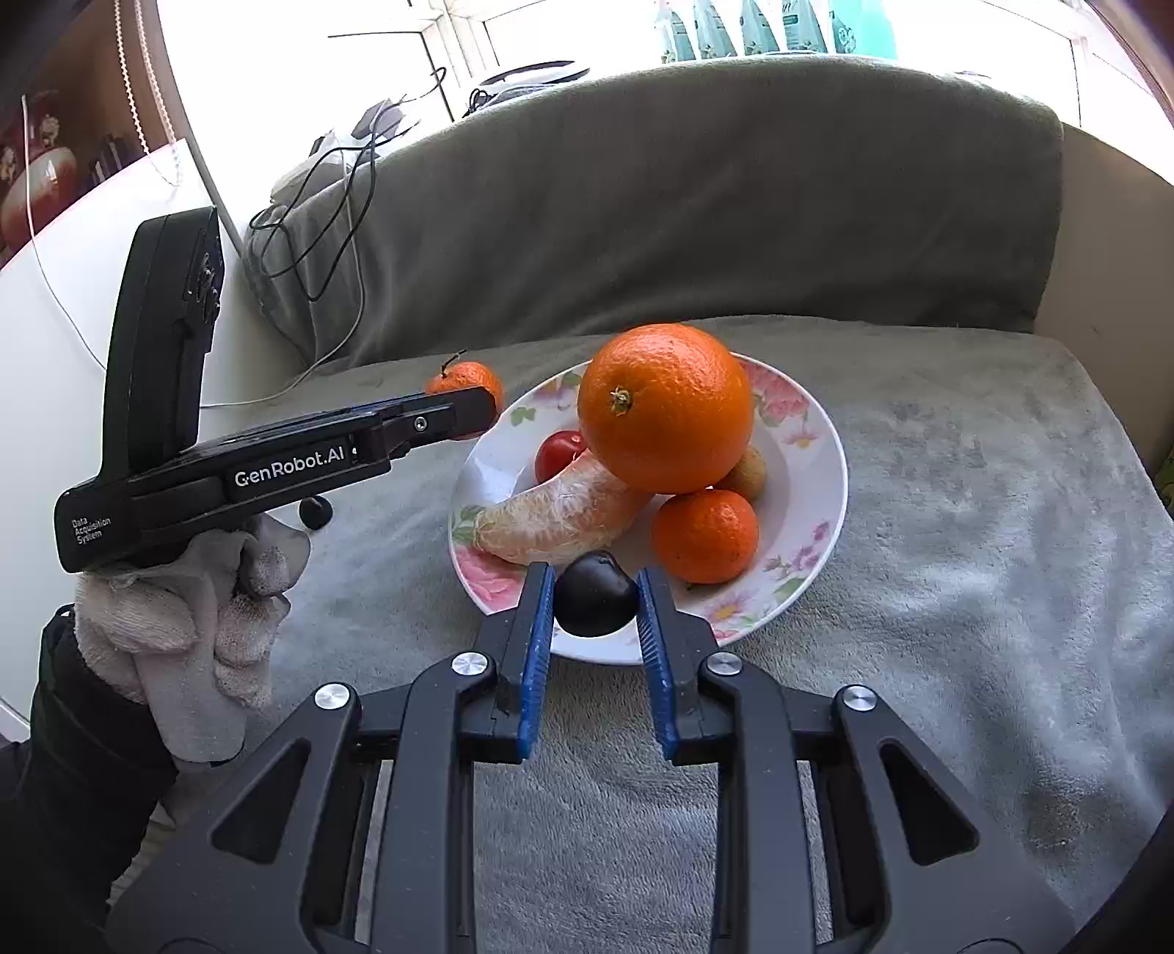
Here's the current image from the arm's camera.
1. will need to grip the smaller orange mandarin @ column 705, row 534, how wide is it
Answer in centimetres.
4.1
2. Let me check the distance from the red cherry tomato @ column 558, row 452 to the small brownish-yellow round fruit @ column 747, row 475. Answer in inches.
3.5
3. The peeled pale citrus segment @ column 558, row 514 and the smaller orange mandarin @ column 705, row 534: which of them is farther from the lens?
peeled pale citrus segment
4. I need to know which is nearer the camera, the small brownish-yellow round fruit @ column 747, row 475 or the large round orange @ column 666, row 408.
large round orange
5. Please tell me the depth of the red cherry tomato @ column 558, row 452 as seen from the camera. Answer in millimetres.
216
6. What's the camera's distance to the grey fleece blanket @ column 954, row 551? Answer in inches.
5.8
